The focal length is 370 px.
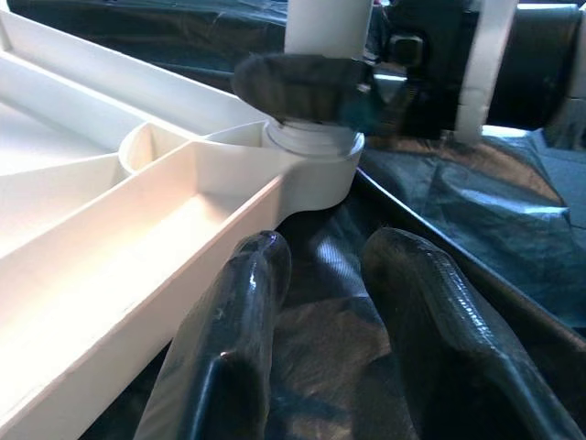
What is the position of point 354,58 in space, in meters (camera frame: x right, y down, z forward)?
(0.022, -0.064, 0.148)

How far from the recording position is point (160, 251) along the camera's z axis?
0.527ft

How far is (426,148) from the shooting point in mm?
259

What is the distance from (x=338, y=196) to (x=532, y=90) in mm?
98

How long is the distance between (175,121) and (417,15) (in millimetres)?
161

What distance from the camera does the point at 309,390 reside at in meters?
0.127

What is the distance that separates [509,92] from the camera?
0.432ft

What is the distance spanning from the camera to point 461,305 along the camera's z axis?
62mm

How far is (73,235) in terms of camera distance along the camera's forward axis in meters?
0.134

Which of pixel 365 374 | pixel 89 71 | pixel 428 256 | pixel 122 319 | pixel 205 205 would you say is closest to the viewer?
pixel 428 256

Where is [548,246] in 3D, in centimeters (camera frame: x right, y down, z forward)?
(13.6, 1.7, 19.7)

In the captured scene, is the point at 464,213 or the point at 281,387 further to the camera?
the point at 464,213

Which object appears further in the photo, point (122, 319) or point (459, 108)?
point (459, 108)

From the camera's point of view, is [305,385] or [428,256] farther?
[305,385]

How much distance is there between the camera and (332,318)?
0.147 m

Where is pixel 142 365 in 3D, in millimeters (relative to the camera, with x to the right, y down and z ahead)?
(-54, 51, 122)

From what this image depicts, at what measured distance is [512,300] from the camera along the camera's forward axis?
144mm

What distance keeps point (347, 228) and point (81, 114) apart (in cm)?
17.5

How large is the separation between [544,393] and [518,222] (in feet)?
0.600

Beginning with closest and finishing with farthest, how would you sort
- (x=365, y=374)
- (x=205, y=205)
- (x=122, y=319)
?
1. (x=122, y=319)
2. (x=365, y=374)
3. (x=205, y=205)

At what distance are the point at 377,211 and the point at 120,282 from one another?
0.427 ft

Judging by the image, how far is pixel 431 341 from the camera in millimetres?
63

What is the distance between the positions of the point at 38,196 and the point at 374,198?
0.160m
